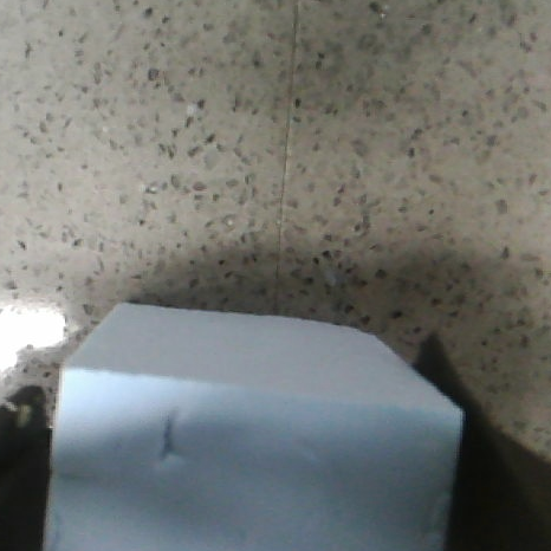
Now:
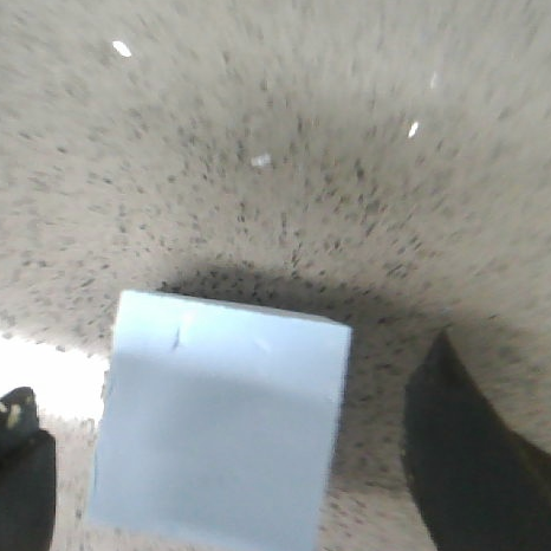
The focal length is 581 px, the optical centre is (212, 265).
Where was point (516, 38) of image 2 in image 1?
out of view
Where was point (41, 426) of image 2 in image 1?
on the gripper
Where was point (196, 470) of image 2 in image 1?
out of view
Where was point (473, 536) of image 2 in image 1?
on the gripper
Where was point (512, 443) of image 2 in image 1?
on the gripper
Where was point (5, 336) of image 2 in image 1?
out of view
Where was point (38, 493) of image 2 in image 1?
on the gripper
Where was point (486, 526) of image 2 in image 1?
on the gripper
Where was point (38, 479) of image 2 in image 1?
on the gripper
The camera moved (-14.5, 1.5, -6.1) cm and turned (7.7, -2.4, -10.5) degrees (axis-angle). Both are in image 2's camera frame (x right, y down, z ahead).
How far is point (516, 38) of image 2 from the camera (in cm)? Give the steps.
Match in image 1: out of view, so can't triangulate
Depth ≈ 20.4 cm
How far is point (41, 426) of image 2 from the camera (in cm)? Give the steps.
Match in image 1: it moves with the camera, so can't triangulate
Depth ≈ 11.0 cm
